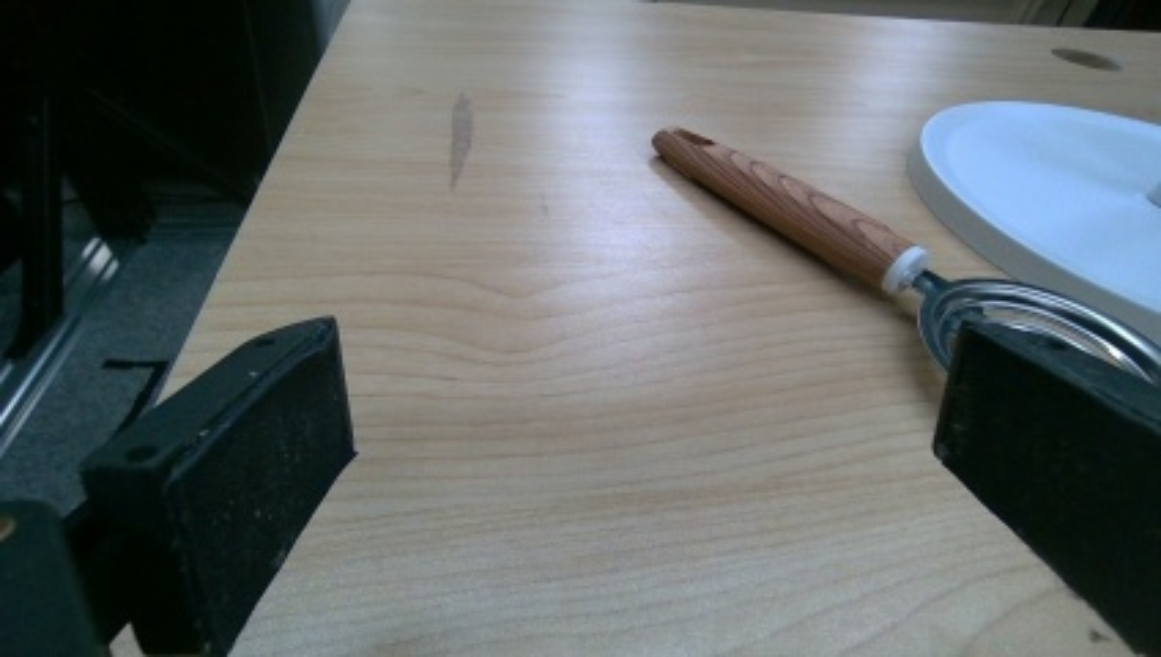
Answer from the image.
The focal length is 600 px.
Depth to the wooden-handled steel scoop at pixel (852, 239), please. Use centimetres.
roughly 19.9 cm

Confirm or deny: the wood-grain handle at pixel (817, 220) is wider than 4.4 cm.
no

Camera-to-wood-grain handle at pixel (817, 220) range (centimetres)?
roughly 20.8 cm

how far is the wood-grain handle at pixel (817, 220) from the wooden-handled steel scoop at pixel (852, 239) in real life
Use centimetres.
roughly 1.5 cm

